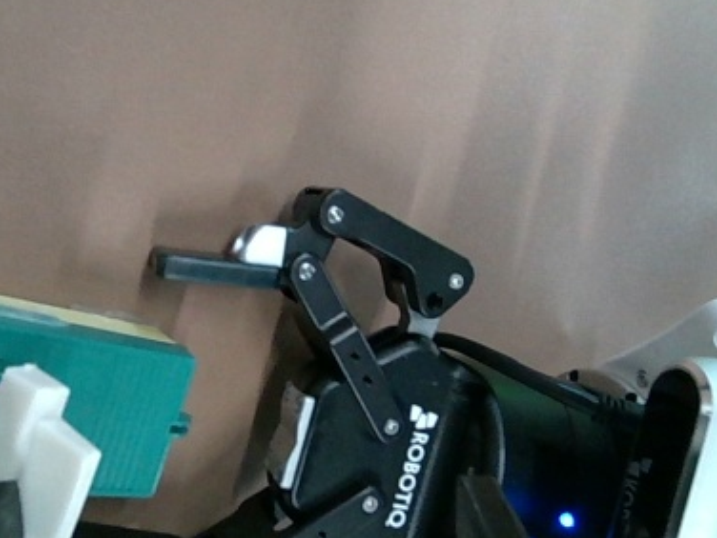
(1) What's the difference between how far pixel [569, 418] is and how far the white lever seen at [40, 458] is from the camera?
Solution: Around 9.2 cm, I think.
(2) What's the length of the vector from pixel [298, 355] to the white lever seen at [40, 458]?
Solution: Straight line: 13.5 cm.
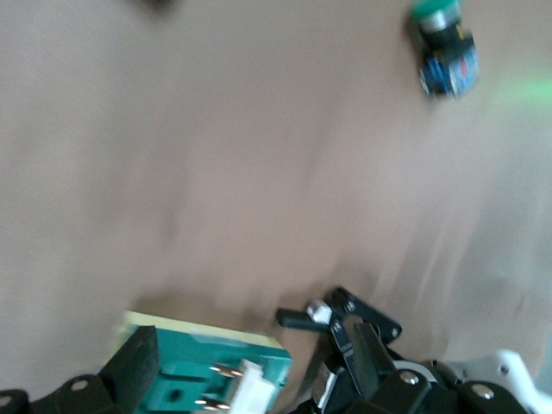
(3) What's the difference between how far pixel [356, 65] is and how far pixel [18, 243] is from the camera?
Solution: Around 7.8 cm, I think.
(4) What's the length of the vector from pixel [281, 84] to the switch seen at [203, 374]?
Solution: Straight line: 19.0 cm.
